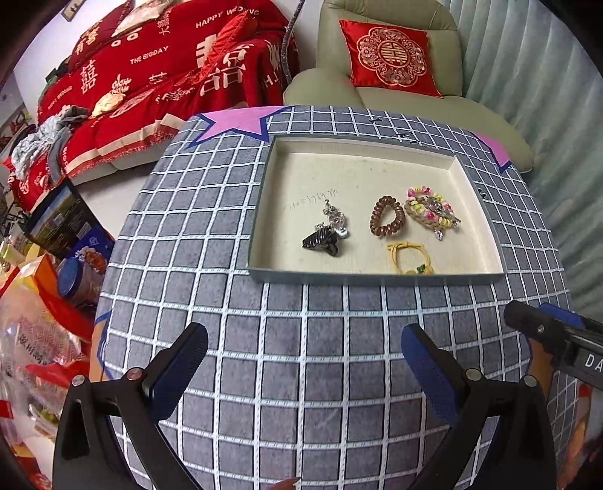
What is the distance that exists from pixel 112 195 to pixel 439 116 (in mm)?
1727

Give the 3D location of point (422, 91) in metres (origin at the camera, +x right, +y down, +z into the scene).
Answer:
(0.506, -0.714, 0.712)

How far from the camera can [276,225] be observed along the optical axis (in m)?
0.265

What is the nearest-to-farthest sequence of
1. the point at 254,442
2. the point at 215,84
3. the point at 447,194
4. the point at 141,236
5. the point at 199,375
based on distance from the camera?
the point at 254,442, the point at 199,375, the point at 141,236, the point at 447,194, the point at 215,84

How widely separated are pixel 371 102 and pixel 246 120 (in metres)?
0.506

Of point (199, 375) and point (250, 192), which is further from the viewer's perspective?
point (250, 192)

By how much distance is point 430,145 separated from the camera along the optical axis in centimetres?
35.5

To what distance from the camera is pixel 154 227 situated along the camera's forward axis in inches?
10.65

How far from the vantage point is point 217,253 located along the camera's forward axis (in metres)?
0.251

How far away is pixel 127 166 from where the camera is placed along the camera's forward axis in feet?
3.203

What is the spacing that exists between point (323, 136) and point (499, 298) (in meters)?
0.329

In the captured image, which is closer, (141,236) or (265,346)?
(265,346)

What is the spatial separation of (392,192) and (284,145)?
0.170 m

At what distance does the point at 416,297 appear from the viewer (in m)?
0.225

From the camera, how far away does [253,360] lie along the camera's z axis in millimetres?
199

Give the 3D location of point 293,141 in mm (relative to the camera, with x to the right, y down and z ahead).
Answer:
(-16, -171, 311)

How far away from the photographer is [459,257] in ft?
0.801

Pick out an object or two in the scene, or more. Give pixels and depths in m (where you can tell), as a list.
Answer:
- brown coil band [386, 216]
- pale green armchair [395, 75]: 0.687 m
- grid-patterned grey cloth [302, 357]: 0.200 m
- shallow tray [260, 211]: 0.248 m
